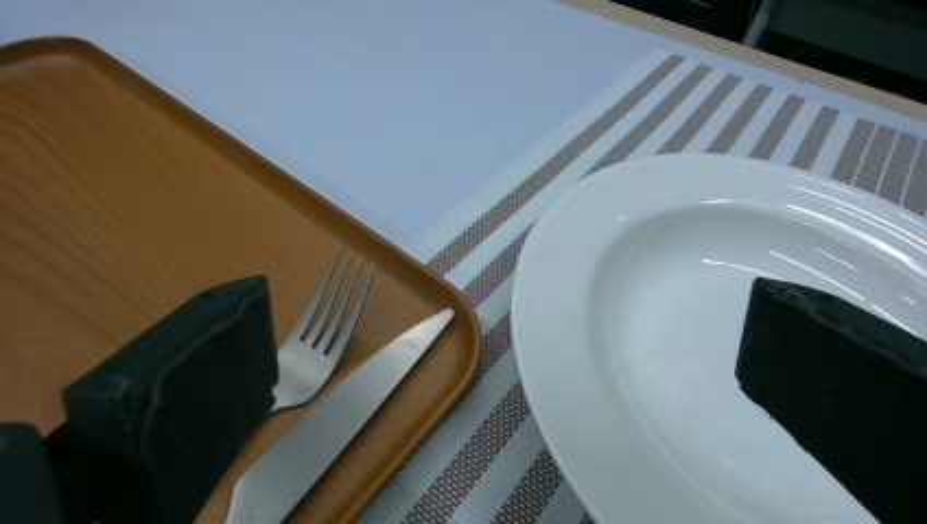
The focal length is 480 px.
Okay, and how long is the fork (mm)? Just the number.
72
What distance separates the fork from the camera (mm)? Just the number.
182
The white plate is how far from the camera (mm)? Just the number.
214
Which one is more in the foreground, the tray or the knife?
knife
